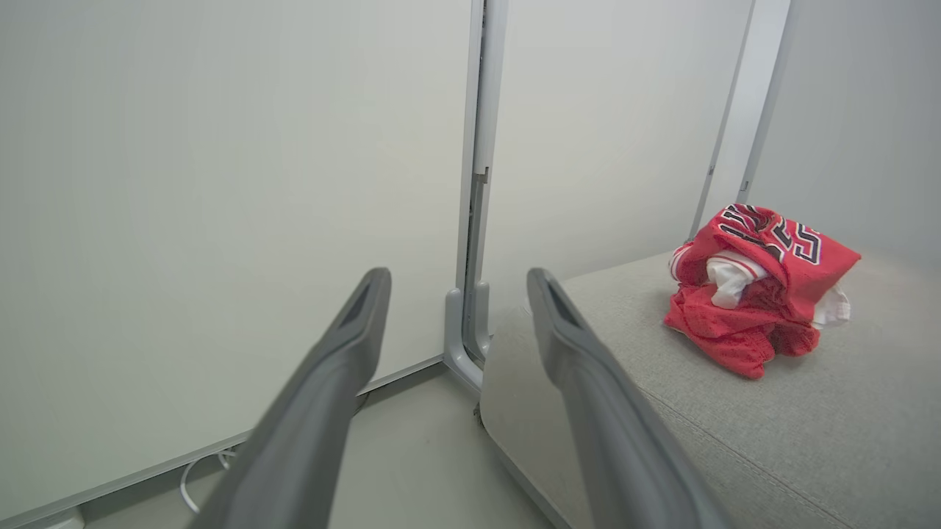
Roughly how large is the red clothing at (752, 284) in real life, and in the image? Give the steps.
Physical size ≈ 16.9 cm
Endpoints: (715, 359), (785, 218)
Size in pixels = √((785 − 715)² + (359 − 218)²) = 157 px
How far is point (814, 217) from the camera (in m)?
1.02
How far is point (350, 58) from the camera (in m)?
0.52
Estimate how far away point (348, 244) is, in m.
0.61
